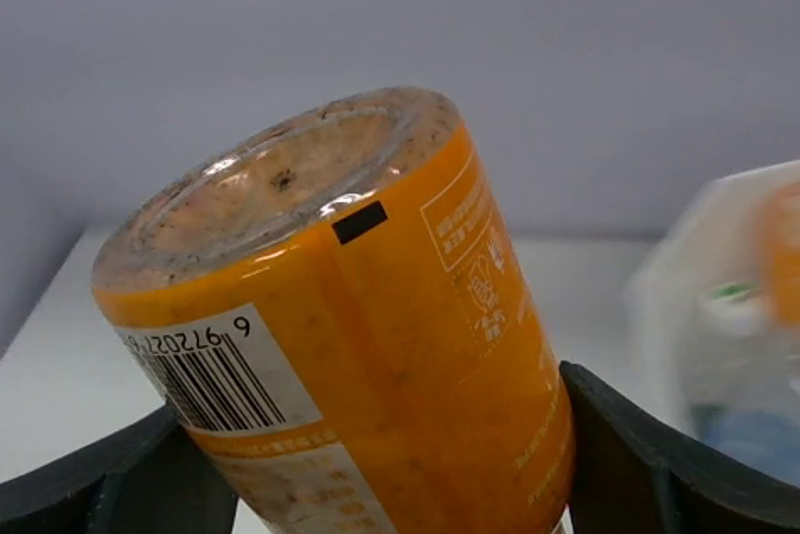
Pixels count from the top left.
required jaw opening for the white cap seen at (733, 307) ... 37 mm.
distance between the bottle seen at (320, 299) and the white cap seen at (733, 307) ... 348 mm.
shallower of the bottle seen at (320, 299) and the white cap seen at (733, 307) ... The bottle.
